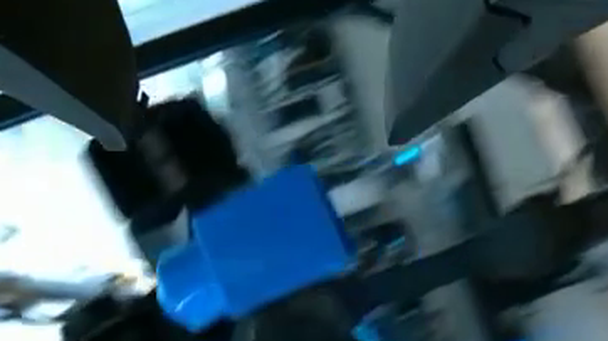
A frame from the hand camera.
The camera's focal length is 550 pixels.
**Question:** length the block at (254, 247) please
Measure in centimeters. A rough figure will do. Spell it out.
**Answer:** five centimetres

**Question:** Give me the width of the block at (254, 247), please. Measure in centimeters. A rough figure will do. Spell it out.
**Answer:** three centimetres

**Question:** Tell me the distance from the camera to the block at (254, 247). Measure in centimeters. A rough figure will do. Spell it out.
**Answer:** fourteen centimetres

